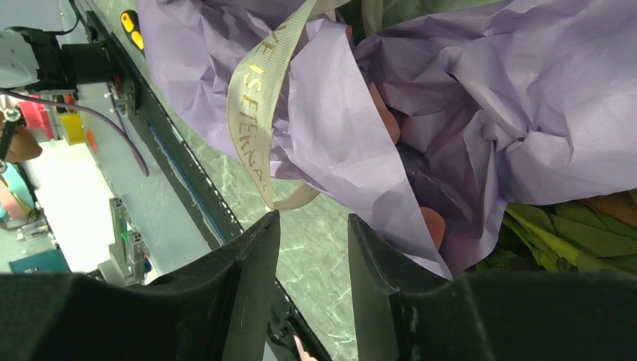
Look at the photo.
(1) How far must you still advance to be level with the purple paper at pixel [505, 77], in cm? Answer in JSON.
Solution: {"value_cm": 2.7}
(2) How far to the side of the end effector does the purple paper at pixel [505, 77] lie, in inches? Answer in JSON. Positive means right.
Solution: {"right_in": 2.9}
